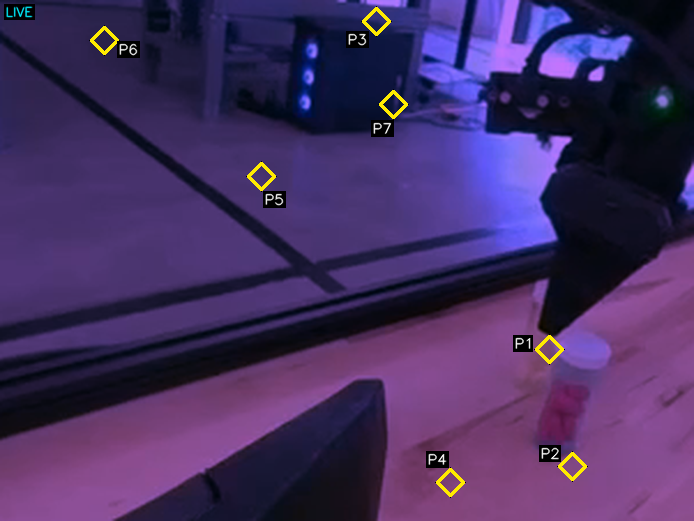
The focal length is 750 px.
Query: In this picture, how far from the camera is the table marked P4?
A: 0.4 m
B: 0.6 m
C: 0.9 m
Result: A: 0.4 m
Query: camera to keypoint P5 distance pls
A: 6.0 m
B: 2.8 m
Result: B: 2.8 m
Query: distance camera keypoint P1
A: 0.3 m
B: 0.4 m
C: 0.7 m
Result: B: 0.4 m
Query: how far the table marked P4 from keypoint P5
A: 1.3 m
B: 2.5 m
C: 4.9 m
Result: B: 2.5 m
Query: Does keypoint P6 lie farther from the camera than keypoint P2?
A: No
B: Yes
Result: B: Yes
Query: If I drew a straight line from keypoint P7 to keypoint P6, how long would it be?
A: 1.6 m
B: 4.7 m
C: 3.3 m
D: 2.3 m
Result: A: 1.6 m
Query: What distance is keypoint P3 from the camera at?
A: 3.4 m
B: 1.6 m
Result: A: 3.4 m
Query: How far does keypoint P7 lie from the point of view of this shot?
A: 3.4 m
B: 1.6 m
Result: A: 3.4 m
